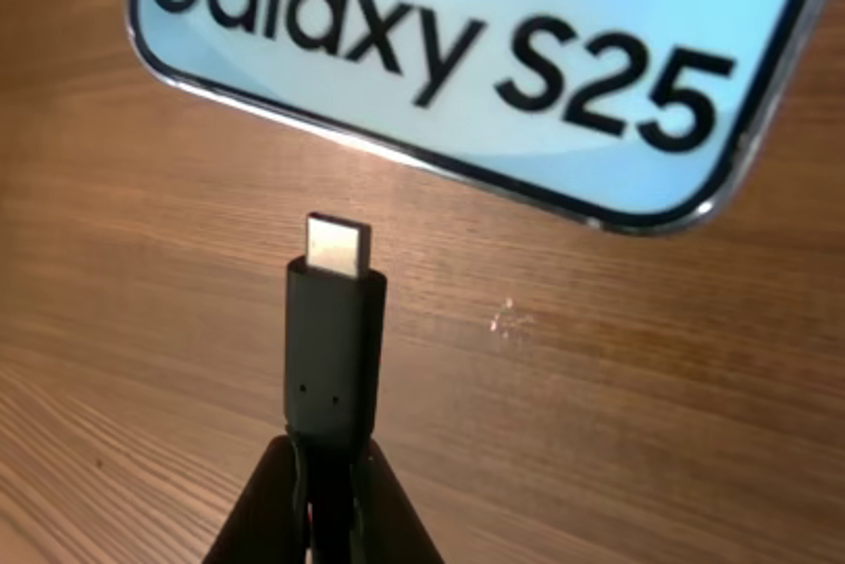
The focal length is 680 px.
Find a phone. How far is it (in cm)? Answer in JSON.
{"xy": [521, 15], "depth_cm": 6.1}
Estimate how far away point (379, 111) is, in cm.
6.9
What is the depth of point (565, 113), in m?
0.06
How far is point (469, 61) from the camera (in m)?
0.06
